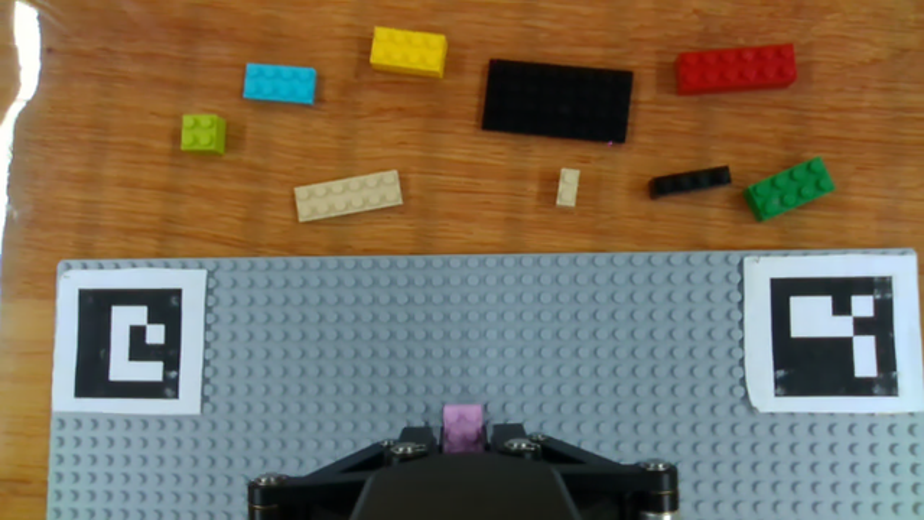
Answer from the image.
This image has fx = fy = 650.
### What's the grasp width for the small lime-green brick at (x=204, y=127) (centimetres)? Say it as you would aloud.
Two centimetres

